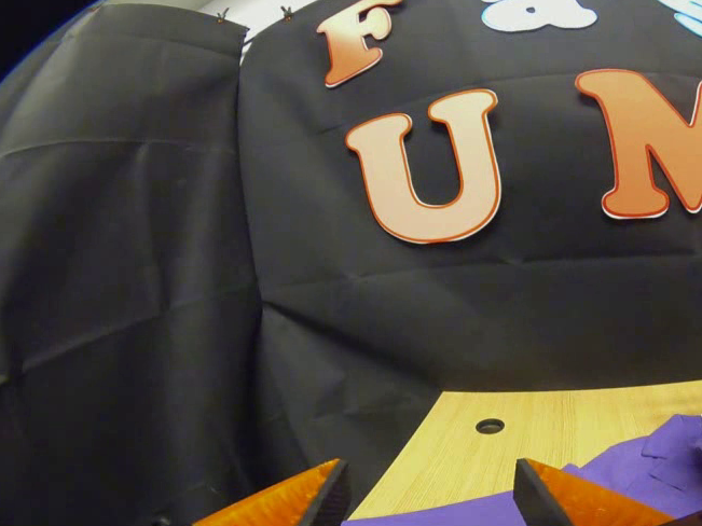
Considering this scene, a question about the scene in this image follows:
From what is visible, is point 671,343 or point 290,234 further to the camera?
point 290,234

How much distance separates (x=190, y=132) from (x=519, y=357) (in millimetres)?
1013

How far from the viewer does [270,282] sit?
0.938m

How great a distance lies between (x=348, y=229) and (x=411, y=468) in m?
0.606

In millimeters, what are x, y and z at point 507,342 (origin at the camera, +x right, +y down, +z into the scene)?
(337, 191, 672)

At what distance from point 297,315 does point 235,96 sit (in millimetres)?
756

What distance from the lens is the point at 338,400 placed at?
0.905m

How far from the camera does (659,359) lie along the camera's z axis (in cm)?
47.6

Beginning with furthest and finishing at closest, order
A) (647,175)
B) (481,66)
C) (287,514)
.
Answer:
(481,66) > (647,175) > (287,514)

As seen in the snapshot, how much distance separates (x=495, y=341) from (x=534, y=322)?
10.4 cm

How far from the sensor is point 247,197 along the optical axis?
3.001ft

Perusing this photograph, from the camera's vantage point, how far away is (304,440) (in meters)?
0.883

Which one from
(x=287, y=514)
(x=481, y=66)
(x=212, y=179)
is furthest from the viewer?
(x=212, y=179)

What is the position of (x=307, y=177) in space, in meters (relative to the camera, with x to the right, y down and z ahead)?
(-0.115, -0.246, 0.847)

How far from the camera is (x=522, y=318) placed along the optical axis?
64.1 centimetres

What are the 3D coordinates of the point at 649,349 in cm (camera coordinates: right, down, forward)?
(60.4, 18.1, 48.7)

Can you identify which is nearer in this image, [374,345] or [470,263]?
[470,263]

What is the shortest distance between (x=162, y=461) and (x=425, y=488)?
58.0 centimetres

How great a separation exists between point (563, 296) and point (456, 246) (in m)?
0.249

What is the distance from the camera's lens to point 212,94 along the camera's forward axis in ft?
2.642

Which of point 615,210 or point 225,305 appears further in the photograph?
point 225,305

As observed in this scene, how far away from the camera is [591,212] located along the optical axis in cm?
50.7

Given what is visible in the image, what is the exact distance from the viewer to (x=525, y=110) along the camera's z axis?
0.535 m
